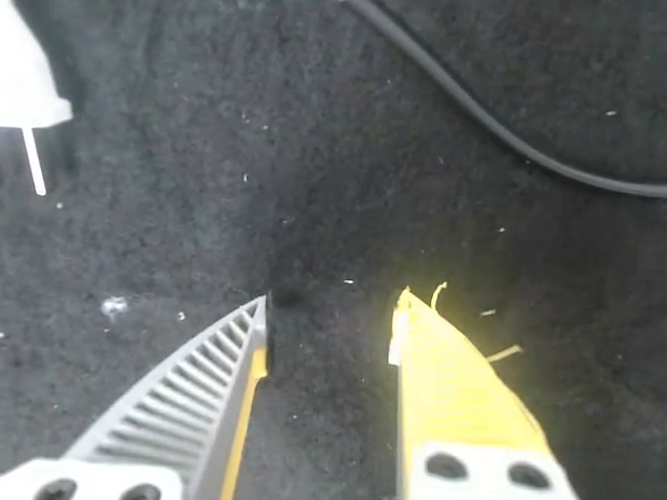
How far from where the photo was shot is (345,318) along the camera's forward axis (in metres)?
0.130

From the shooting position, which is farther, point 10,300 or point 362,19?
point 10,300

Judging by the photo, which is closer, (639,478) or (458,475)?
(458,475)

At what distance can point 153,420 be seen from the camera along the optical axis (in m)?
0.083

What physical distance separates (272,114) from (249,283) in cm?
4.3

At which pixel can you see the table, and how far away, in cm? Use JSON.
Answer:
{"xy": [311, 153], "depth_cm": 11.5}

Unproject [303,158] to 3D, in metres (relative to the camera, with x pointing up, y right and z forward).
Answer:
(0.021, -0.007, 0.115)

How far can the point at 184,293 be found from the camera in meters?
0.126

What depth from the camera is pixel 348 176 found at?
117mm

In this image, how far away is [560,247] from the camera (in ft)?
0.415

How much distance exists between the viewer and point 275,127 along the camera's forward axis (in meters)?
0.112

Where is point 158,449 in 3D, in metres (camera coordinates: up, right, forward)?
(-0.031, -0.027, 0.077)

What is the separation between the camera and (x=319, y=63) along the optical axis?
108 mm

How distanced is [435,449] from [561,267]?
0.233 feet

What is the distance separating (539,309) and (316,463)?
3.07 inches

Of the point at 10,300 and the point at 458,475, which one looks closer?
the point at 458,475

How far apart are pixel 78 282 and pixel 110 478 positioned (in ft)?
0.232

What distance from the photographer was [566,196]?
12.2 centimetres
